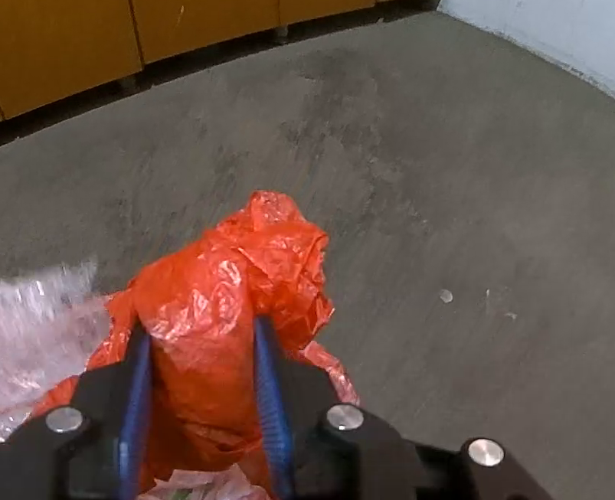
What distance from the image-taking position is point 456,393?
0.590 meters

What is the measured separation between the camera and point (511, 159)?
941mm

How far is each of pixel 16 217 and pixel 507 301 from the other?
0.904 metres

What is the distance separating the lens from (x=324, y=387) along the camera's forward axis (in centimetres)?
9.3

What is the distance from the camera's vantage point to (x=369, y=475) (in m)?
0.068

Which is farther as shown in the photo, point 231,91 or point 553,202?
point 231,91

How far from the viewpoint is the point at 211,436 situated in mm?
111

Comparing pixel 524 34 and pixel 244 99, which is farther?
pixel 524 34

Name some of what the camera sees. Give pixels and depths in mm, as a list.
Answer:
- orange plastic bag (230, 299): 113 mm
- grey concrete floor (475, 176): 898 mm

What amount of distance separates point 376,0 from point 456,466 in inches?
61.48

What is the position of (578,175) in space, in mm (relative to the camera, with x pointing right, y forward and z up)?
(613, 913, 147)

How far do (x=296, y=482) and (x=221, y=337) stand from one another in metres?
0.047

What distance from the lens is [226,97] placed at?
1092 mm

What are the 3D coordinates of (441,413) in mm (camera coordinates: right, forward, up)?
(181, 570, -209)

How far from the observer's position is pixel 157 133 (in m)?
0.986

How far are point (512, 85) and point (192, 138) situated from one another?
888 mm

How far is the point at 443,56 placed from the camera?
4.202 feet

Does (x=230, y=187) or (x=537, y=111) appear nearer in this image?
(x=230, y=187)
